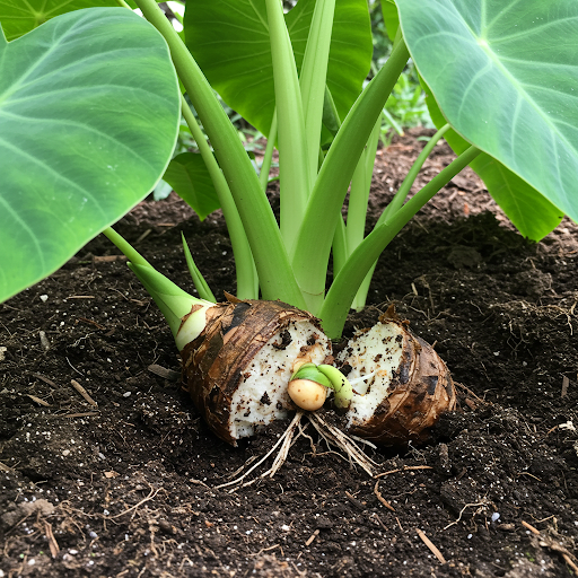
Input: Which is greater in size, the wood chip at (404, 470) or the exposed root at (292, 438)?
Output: the exposed root
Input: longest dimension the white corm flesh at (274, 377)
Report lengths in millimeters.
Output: 101 mm
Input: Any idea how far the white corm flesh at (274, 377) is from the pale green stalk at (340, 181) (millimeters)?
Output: 155 mm
